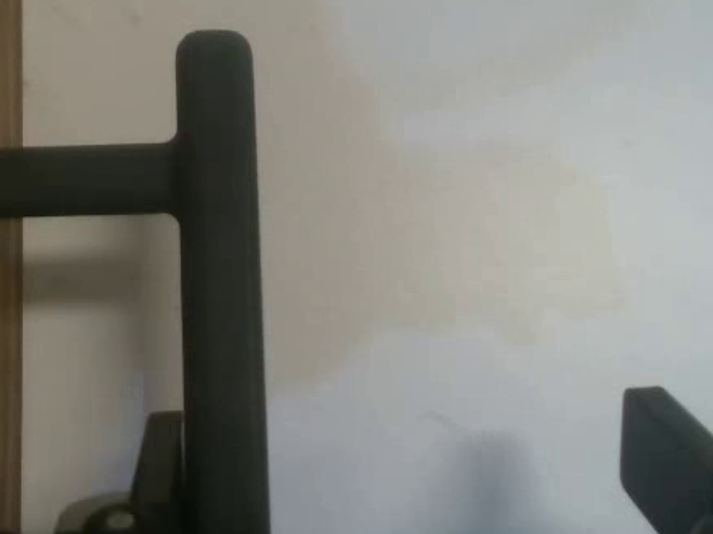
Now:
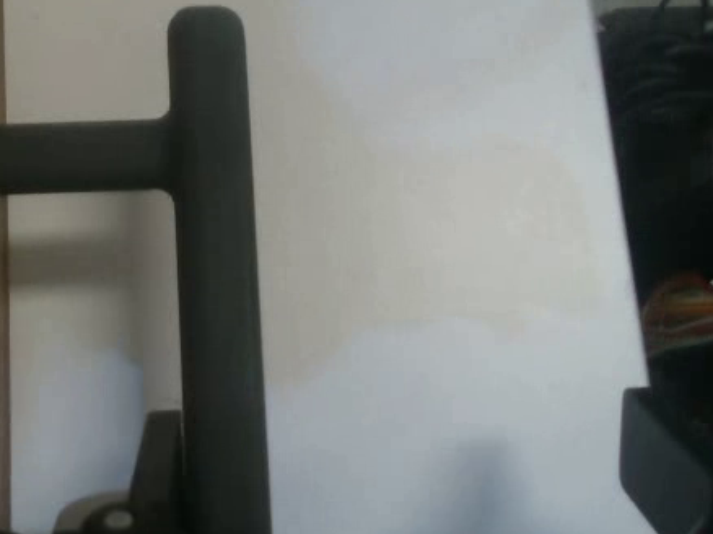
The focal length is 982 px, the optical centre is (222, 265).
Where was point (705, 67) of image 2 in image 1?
out of view
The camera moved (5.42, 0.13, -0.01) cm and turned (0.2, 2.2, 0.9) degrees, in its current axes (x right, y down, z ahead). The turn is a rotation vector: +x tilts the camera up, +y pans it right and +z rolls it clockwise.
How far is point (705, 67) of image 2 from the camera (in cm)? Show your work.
In image 1: out of view, so can't triangulate
Estimated depth ≈ 63.7 cm
